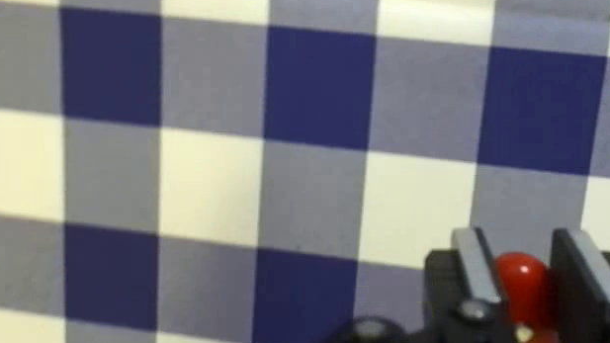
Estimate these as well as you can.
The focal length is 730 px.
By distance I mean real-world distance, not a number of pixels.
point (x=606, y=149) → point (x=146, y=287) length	7 inches.
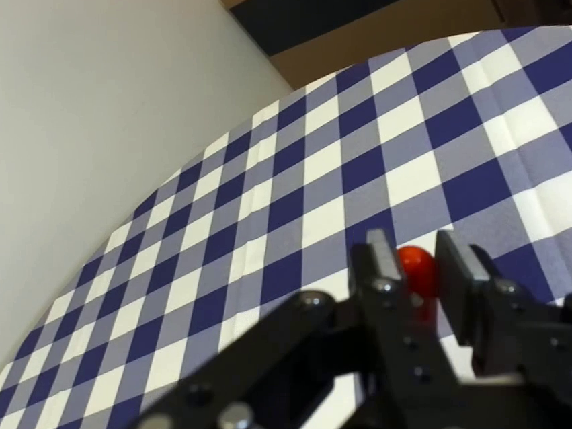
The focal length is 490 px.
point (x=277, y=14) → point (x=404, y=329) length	44 inches.
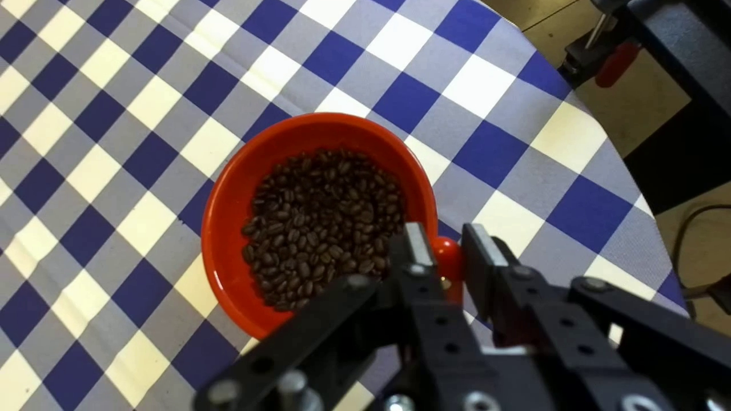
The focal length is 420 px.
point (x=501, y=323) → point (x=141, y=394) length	13 inches.
